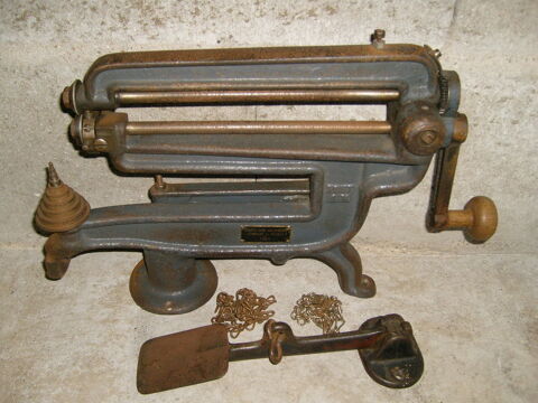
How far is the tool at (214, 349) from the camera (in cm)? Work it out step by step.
Opposite edges: (138, 356), (420, 349)
True span across the line of sight: about 30.5 cm
Span in pixels = sqrt((420 - 138)^2 + (356 - 349)^2) = 282 px
Focal length: about 540 px
Distance from the camera = focal length * true span / span in pixels = 540 * 30.5 / 282 = 58.4 cm
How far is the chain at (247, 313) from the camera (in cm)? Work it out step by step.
Opposite edges: (214, 313), (274, 313)
True span across the line of sight: about 7.2 cm
Span in pixels = 274 - 214 = 60 px
Distance from the camera = focal length * true span / span in pixels = 540 * 7.2 / 60 = 64.8 cm
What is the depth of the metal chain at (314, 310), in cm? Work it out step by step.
Opposite edges: (290, 313), (342, 313)
True span across the line of sight: about 6.3 cm
Span in pixels = 342 - 290 = 52 px
Distance from the camera = focal length * true span / span in pixels = 540 * 6.3 / 52 = 65.4 cm
